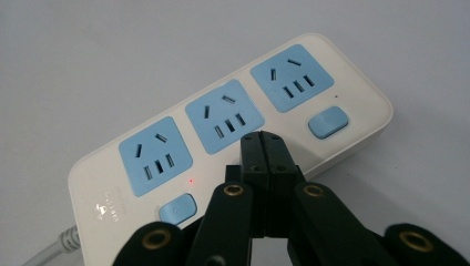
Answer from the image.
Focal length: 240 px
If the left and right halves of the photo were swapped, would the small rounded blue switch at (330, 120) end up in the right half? no
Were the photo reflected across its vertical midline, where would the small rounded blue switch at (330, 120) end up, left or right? left
